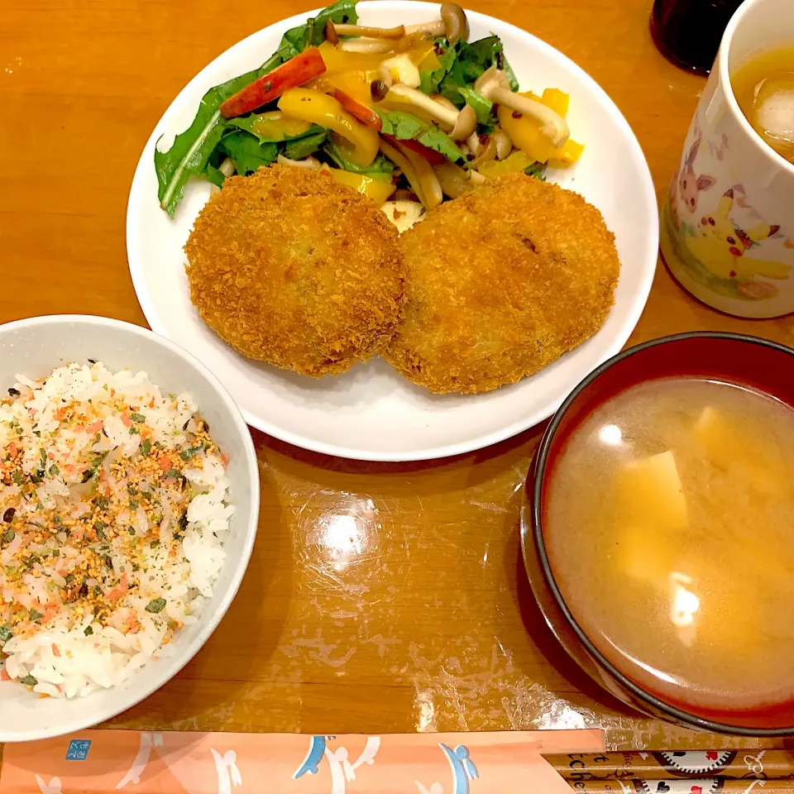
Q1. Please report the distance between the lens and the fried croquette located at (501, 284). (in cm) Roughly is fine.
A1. Approx. 36 cm

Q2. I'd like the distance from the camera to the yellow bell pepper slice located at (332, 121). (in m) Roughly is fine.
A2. Approx. 0.39 m

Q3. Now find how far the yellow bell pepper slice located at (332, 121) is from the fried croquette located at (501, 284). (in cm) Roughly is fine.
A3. Approx. 9 cm

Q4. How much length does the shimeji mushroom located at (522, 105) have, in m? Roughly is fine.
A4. Approx. 0.04 m

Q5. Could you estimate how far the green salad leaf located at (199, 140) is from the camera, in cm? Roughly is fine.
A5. Approx. 39 cm

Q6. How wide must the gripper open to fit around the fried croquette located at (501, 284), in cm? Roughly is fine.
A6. Approx. 7 cm

